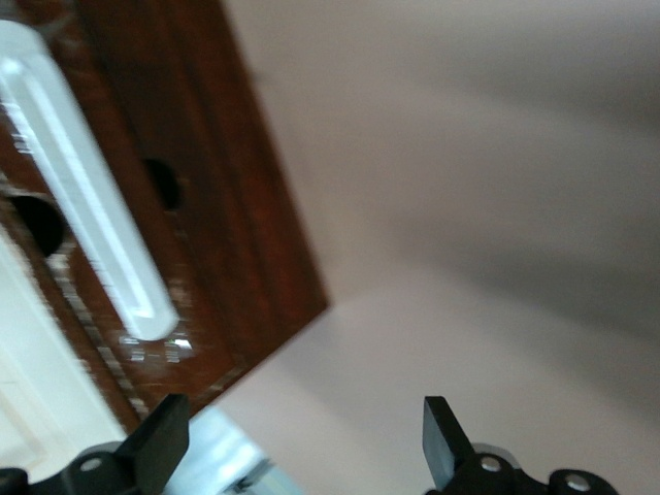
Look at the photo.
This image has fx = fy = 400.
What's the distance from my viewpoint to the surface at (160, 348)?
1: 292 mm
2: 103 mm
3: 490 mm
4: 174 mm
1
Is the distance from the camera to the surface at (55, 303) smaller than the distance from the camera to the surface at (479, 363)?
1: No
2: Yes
2
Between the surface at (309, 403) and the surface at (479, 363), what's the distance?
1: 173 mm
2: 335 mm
2
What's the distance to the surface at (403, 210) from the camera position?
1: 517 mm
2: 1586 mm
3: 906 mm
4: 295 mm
4
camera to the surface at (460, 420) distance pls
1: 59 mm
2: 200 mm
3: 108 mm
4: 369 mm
4
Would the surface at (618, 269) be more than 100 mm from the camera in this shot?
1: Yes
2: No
1
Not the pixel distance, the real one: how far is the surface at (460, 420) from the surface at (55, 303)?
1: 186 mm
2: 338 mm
2
